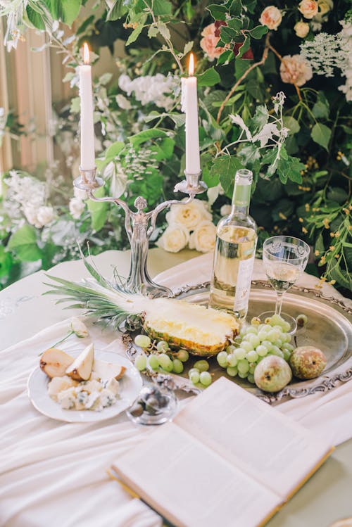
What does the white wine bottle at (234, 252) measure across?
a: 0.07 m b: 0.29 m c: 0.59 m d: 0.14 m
a
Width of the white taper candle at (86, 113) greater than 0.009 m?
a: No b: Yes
b
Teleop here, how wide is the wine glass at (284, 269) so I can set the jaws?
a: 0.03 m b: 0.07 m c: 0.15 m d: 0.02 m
b
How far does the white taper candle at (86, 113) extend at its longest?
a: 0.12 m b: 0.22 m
b
